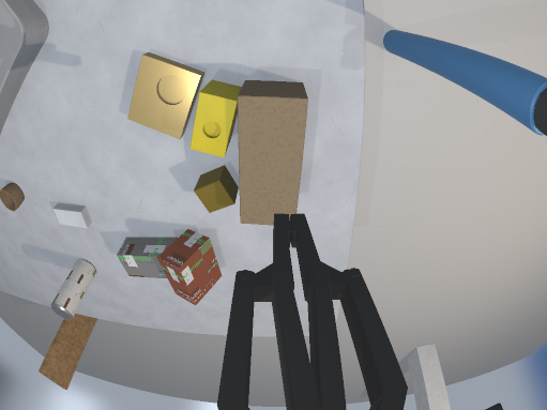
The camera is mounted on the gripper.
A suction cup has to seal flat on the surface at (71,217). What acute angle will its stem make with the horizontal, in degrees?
90°
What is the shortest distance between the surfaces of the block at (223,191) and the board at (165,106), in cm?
6.3 cm
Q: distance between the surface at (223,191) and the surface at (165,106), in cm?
12.8 cm
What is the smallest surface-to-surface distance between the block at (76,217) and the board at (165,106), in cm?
21.8 cm
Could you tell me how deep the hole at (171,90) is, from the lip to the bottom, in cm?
0.5 cm
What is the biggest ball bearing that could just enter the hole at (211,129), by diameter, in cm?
2.0 cm
